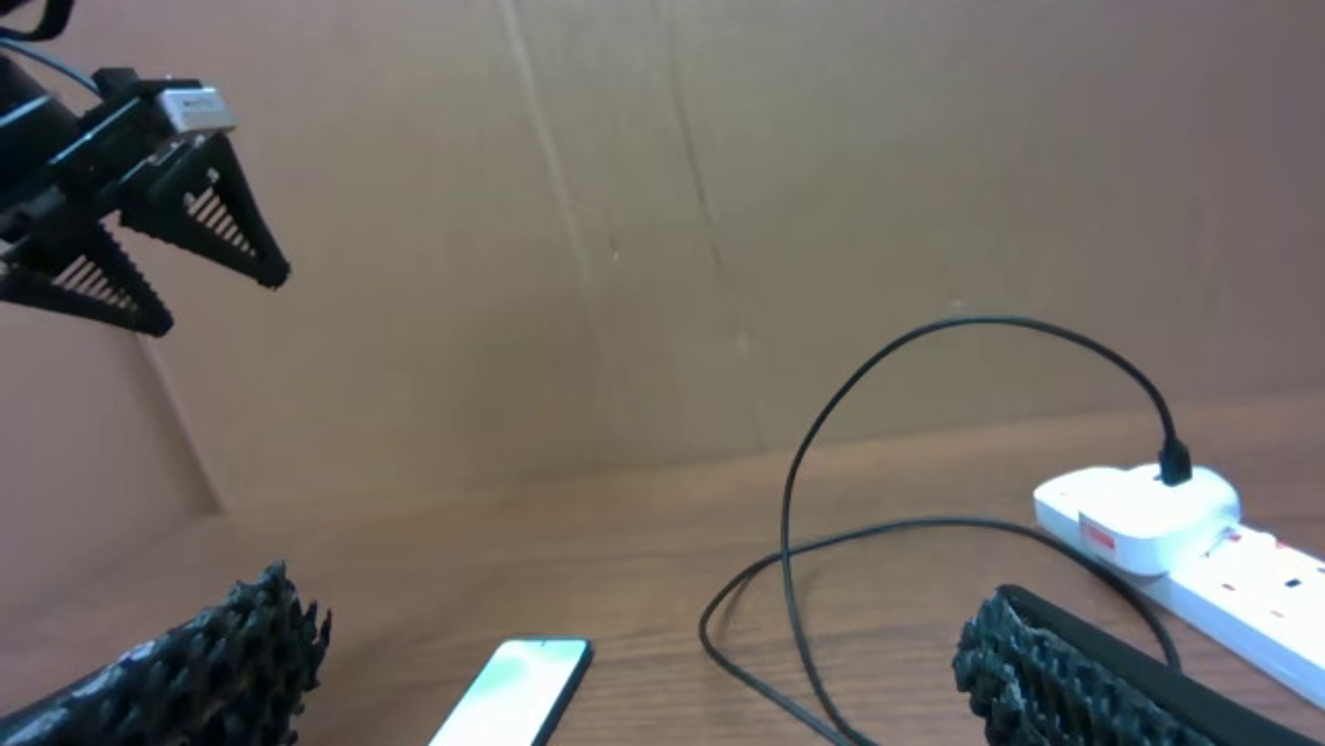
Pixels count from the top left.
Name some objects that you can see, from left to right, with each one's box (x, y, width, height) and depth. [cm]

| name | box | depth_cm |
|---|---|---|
| smartphone | [429, 638, 163, 108] | 41.5 |
| white power strip | [1035, 491, 290, 218] | 31.1 |
| white charger plug | [1035, 464, 205, 112] | 33.9 |

